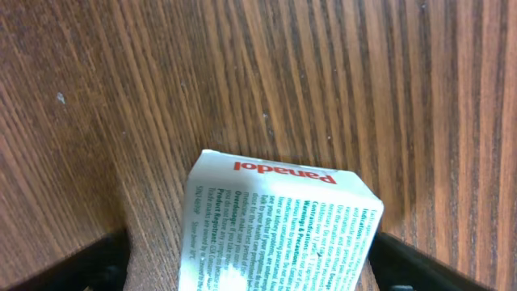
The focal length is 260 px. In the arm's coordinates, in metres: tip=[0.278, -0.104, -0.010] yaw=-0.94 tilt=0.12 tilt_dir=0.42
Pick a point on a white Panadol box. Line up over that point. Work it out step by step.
White Panadol box: pixel (280, 218)
Spot straight below the gripper: (255, 240)
Error right in the image: about 0.007 m
Error up in the image: about 0.017 m
Image right, in the arm's axes = (cos(yaw), sin(yaw)) = (cos(-0.94), sin(-0.94)) = (0.590, -0.808)
Image up, in the arm's axes = (-sin(yaw), cos(yaw)) = (0.808, 0.590)
Move = error right * image right + error up * image up = 0.007 * (0.590, -0.808) + 0.017 * (0.808, 0.590) = (0.018, 0.004) m
New position = tip + move = (0.278, -0.104) + (0.018, 0.004) = (0.296, -0.100) m
Distance to move = sqrt(0.018^2 + 0.004^2) = 0.018 m
Lined up to begin with (within 0.02 m)? 0.018 < 0.02, so yes
